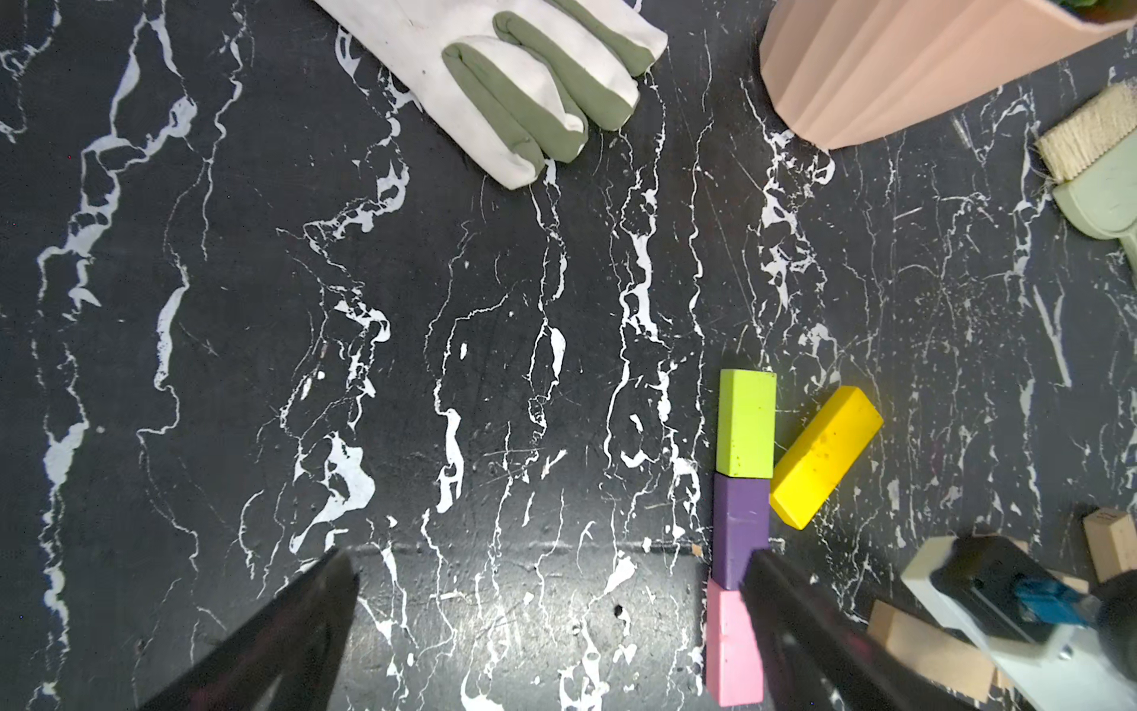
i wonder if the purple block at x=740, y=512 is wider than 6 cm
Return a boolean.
false

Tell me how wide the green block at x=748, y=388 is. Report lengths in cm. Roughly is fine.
3

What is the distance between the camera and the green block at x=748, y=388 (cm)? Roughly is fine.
24

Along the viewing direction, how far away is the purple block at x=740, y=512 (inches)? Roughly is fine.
9

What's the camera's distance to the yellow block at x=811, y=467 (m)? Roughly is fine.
0.25

